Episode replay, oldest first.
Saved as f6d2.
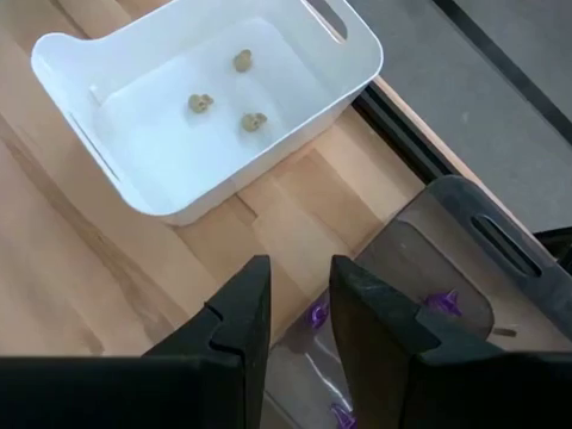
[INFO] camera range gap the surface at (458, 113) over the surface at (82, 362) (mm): 1331
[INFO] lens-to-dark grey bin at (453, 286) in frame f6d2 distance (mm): 312
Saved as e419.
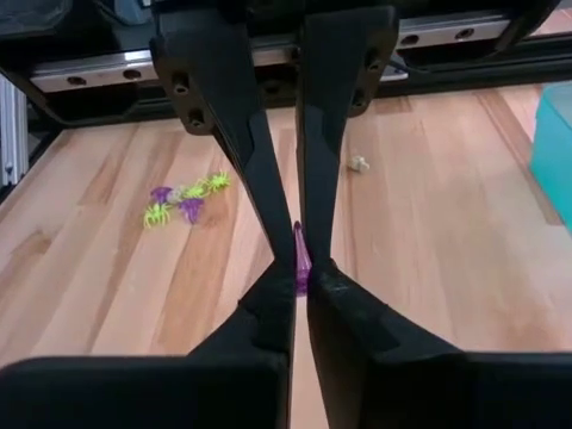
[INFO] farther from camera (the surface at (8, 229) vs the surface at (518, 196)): surface at (8, 229)
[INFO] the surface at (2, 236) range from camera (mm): 369
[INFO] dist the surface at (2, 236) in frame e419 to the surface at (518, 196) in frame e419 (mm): 470
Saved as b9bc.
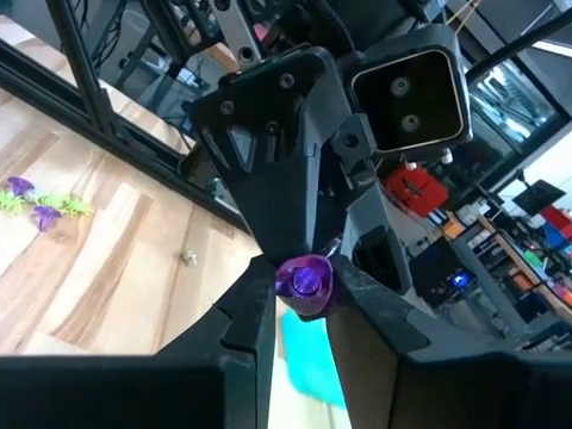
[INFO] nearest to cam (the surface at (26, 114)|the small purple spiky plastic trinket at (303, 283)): small purple spiky plastic trinket at (303, 283)
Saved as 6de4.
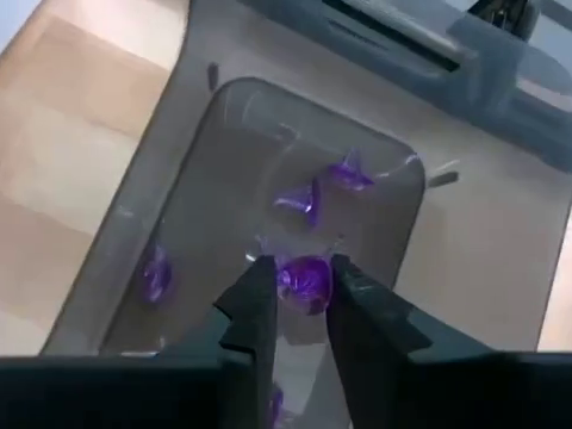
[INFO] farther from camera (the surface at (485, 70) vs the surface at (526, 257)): surface at (526, 257)
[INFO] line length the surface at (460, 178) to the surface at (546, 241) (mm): 61
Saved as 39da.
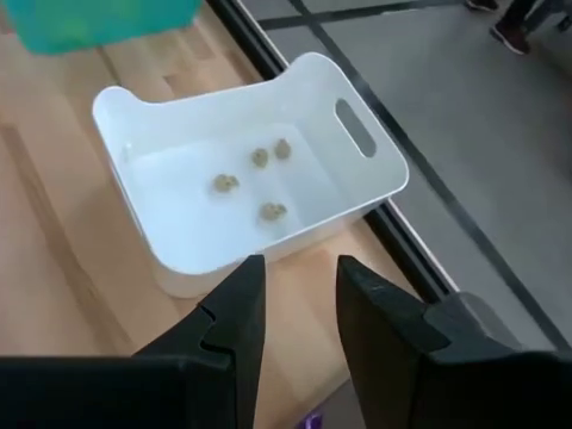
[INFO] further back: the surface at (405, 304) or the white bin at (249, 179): white bin at (249, 179)
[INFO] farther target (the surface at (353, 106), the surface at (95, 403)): surface at (353, 106)
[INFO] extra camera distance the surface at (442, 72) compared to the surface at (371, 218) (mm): 1706
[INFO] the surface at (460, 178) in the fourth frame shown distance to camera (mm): 204
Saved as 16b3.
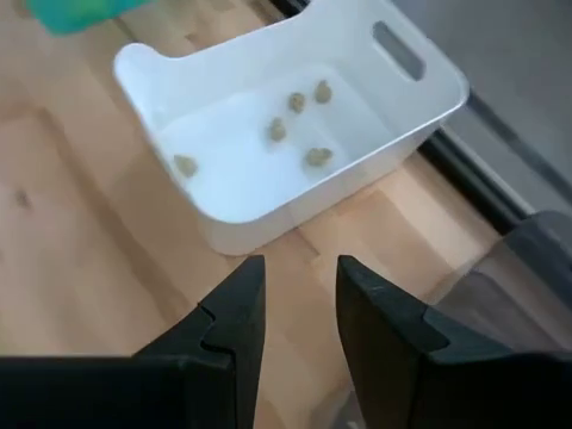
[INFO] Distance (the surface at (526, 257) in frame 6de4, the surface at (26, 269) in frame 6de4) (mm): 244
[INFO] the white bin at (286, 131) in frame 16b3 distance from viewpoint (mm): 309
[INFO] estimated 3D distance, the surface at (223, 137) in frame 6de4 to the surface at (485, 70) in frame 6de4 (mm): 116
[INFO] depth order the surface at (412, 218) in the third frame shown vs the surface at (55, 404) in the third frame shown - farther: surface at (412, 218) in the third frame shown
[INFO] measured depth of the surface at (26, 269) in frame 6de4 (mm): 164
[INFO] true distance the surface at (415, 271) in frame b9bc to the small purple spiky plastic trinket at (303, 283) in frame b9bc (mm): 3858
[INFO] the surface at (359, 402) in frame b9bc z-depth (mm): 79
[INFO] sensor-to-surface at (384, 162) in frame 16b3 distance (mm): 262
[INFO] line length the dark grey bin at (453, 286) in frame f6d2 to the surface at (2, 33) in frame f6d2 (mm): 418
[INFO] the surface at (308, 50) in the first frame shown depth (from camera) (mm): 319
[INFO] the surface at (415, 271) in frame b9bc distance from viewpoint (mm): 3721
